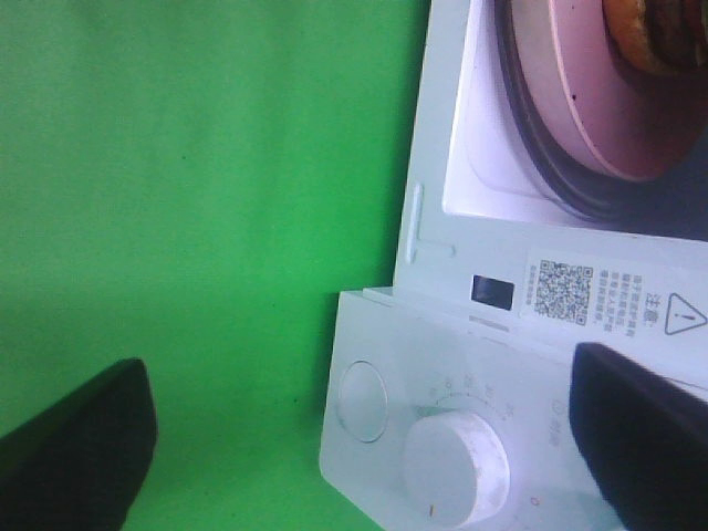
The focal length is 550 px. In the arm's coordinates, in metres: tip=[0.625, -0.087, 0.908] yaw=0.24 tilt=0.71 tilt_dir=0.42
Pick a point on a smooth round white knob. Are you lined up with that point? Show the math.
Smooth round white knob: at (456, 465)
Spot straight below the gripper: (123, 257)
Error right in the image ~ 0.060 m
Error up in the image ~ -0.055 m
Image right, in the arm's axes = (cos(yaw), sin(yaw)) = (cos(0.24), sin(0.24)) = (0.971, 0.238)
Image up, in the arm's axes = (-sin(yaw), cos(yaw)) = (-0.238, 0.971)
Move = error right * image right + error up * image up = 0.060 * (0.971, 0.238) + (-0.055) * (-0.238, 0.971) = (0.071, -0.039) m
New position = tip + move = (0.625, -0.087) + (0.071, -0.039) = (0.696, -0.126) m
Distance to move = sqrt(0.071**2 + (-0.039)**2) = 0.081 m
Lined up (within 0.02 m)? 0.081 >= 0.02, so no
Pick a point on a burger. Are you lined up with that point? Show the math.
Burger: at (657, 33)
Spot straight below the gripper: (123, 257)
Error right in the image ~ 0.251 m
Error up in the image ~ 0.099 m
Image right, in the arm's axes = (cos(yaw), sin(yaw)) = (cos(0.24), sin(0.24)) = (0.971, 0.238)
Image up, in the arm's axes = (-sin(yaw), cos(yaw)) = (-0.238, 0.971)
Move = error right * image right + error up * image up = 0.251 * (0.971, 0.238) + 0.099 * (-0.238, 0.971) = (0.220, 0.156) m
New position = tip + move = (0.625, -0.087) + (0.220, 0.156) = (0.845, 0.069) m
Distance to move = sqrt(0.220**2 + 0.156**2) = 0.270 m
Lined up (within 0.02 m)? 0.270 >= 0.02, so no
